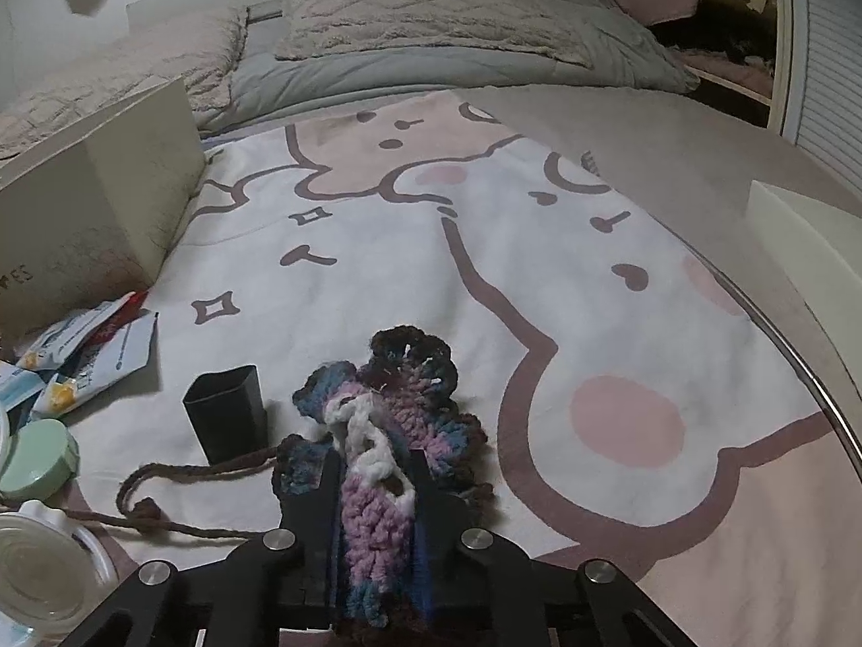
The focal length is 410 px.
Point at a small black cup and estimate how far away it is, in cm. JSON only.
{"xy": [223, 403], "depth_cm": 12.9}
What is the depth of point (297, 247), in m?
0.24
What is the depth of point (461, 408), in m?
0.14
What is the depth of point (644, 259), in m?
0.19
